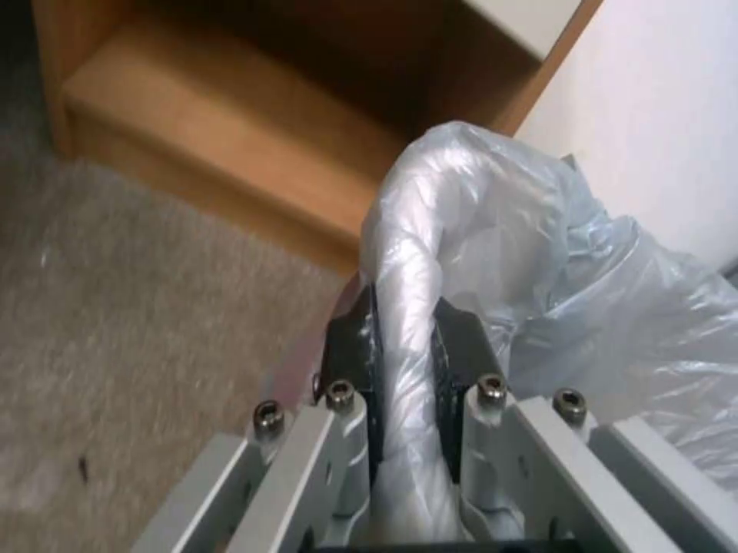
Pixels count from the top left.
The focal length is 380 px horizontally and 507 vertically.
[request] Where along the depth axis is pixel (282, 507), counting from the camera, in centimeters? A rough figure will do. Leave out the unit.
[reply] 7
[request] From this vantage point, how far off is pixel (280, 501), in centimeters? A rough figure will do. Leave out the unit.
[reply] 7
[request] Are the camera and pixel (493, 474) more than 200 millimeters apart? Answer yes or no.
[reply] no
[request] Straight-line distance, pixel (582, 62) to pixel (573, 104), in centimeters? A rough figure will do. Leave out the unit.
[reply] 5
